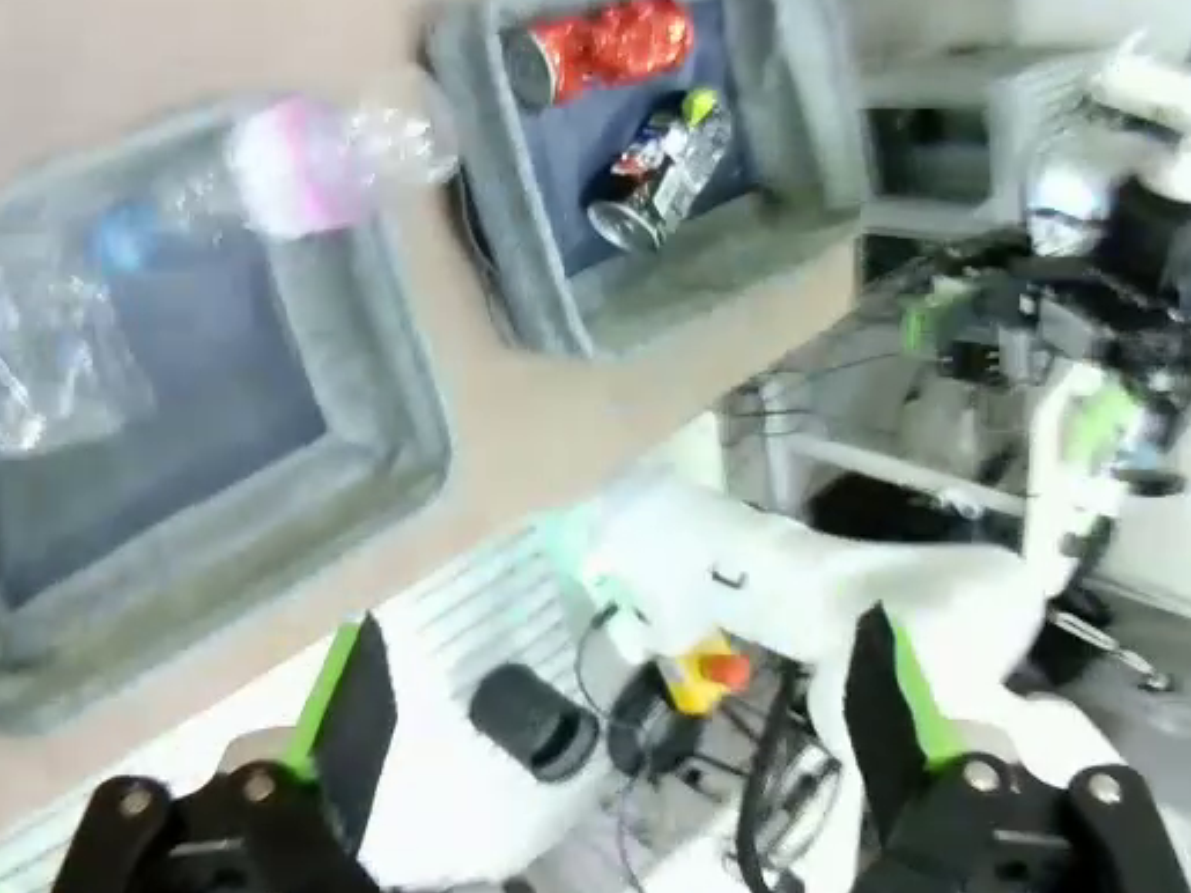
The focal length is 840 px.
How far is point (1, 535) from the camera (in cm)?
34.4
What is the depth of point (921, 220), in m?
1.572
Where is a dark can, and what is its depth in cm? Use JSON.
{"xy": [648, 190], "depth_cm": 51.3}
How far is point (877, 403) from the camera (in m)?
2.634
